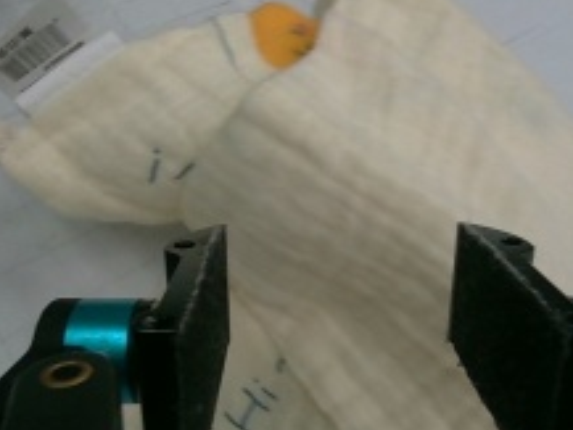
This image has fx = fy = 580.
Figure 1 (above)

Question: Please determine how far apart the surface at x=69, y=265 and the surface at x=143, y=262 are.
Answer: 22 mm

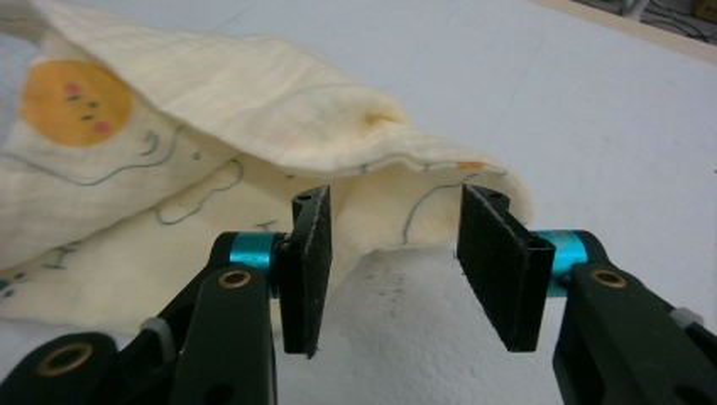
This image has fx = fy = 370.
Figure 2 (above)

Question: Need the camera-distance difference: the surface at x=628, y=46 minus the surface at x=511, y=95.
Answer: 44 mm

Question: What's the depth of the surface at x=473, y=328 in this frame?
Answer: 152 mm

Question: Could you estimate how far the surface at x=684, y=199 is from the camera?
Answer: 199 mm

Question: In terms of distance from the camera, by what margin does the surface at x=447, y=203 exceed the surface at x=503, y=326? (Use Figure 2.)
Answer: 49 mm

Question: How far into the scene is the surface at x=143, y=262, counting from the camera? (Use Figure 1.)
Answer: 175 mm

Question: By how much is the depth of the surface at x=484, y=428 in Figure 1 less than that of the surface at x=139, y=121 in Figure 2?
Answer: 26 mm

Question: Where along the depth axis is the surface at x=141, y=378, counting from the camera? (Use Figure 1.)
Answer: 69 mm

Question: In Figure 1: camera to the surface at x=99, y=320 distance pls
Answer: 75 mm

